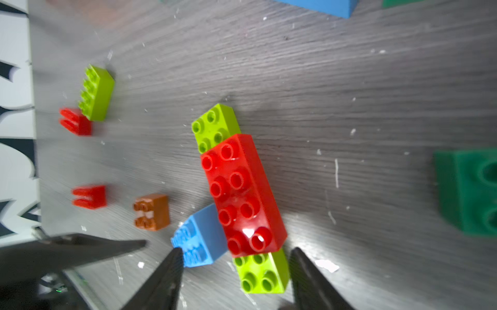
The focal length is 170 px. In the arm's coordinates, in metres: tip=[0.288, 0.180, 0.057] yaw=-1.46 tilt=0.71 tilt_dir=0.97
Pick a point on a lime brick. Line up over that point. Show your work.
Lime brick: at (263, 269)
Going straight down, the gripper lands at: (245, 250)
Offset right in the image ≈ 0.004 m
Offset up in the image ≈ -0.017 m
Image right, in the arm's axes = (cos(yaw), sin(yaw)) = (cos(-1.46), sin(-1.46)) = (0.111, -0.994)
Image up, in the arm's axes = (-sin(yaw), cos(yaw)) = (0.994, 0.111)
Move = offset right · image right + offset up · image up = 0.004 · (0.111, -0.994) + (-0.017) · (0.994, 0.111) = (-0.016, -0.006) m
Goal = tip + move = (0.288, 0.180) + (-0.016, -0.006) = (0.272, 0.174) m
Distance to move = √((-0.016)² + (-0.006)²) = 0.017 m
Lined up already (within 0.02 m)? 0.017 < 0.02, so yes
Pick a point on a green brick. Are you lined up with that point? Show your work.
Green brick: at (216, 125)
Going straight down, the gripper lands at: (245, 250)
Offset right in the image ≈ -0.035 m
Offset up in the image ≈ 0.071 m
Image right, in the arm's axes = (cos(yaw), sin(yaw)) = (cos(-1.46), sin(-1.46)) = (0.111, -0.994)
Image up, in the arm's axes = (-sin(yaw), cos(yaw)) = (0.994, 0.111)
Move = offset right · image right + offset up · image up = -0.035 · (0.111, -0.994) + 0.071 · (0.994, 0.111) = (0.067, 0.043) m
Goal = tip + move = (0.288, 0.180) + (0.067, 0.043) = (0.355, 0.223) m
Distance to move = √(0.067² + 0.043²) = 0.080 m
Lined up (within 0.02 m)? 0.080 ≥ 0.02, so no
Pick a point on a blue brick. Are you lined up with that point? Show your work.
Blue brick: at (199, 237)
Going straight down, the gripper lands at: (245, 250)
Offset right in the image ≈ -0.032 m
Offset up in the image ≈ 0.000 m
Image right, in the arm's axes = (cos(yaw), sin(yaw)) = (cos(-1.46), sin(-1.46)) = (0.111, -0.994)
Image up, in the arm's axes = (-sin(yaw), cos(yaw)) = (0.994, 0.111)
Move = offset right · image right + offset up · image up = -0.032 · (0.111, -0.994) + 0.000 · (0.994, 0.111) = (-0.004, 0.032) m
Goal = tip + move = (0.288, 0.180) + (-0.004, 0.032) = (0.284, 0.212) m
Distance to move = √((-0.004)² + 0.032²) = 0.032 m
Lined up (within 0.02 m)? 0.032 ≥ 0.02, so no
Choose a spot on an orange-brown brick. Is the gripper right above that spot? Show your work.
Orange-brown brick: at (151, 206)
Going straight down, the gripper lands at: (245, 250)
Offset right in the image ≈ -0.126 m
Offset up in the image ≈ -0.001 m
Image right, in the arm's axes = (cos(yaw), sin(yaw)) = (cos(-1.46), sin(-1.46)) = (0.111, -0.994)
Image up, in the arm's axes = (-sin(yaw), cos(yaw)) = (0.994, 0.111)
Move = offset right · image right + offset up · image up = -0.126 · (0.111, -0.994) + (-0.001) · (0.994, 0.111) = (-0.015, 0.125) m
Goal = tip + move = (0.288, 0.180) + (-0.015, 0.125) = (0.273, 0.305) m
Distance to move = √((-0.015)² + 0.125²) = 0.126 m
Lined up (within 0.02 m)? 0.126 ≥ 0.02, so no
